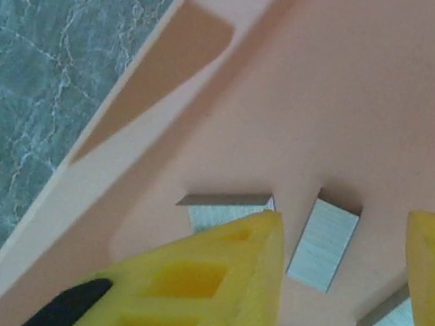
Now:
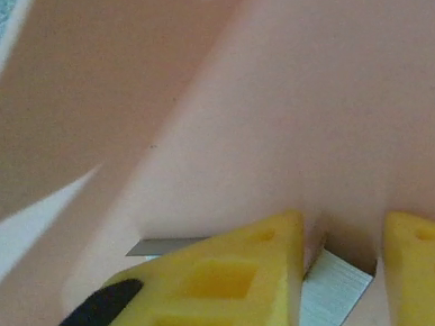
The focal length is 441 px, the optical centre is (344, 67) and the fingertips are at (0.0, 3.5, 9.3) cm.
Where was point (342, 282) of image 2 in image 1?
[339, 224]
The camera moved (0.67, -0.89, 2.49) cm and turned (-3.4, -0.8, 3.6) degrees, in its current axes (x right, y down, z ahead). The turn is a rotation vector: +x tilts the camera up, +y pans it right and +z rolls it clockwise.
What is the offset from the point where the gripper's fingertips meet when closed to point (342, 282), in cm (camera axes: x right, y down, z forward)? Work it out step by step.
Match in image 1: (339, 224)
Lens distortion: small
Corrected for the turn = (339, 224) rotated by (3.4, 0.8, -3.6) degrees = (354, 195)
Shift in y = 195 - 282 = -87 px
Pixels from centre = 195 - 67 = 128 px
Depth = (focal length × move down - pixels from centre × move ahead) / shift = (441 × (-0.89) - 128 × 2.49) / (-87) = (-392.49 - 318.72) / (-87) = -711.21 / (-87) = 8.2 cm
Right of the camera = (x - centre x) × depth / focal length = (342 - 344) × 8.2 / 441 = 0.0 cm
Down from the camera = (y - centre y) × depth / focal length = (282 - 67) × 8.2 / 441 = 4.0 cm
From the fingertips = (right, down, depth) - fingertips = (0.0, 4.0, 8.2) - (0.0, 3.5, 9.3) = (0.0, 0.5, -1.1) cm
Between the fingers? yes
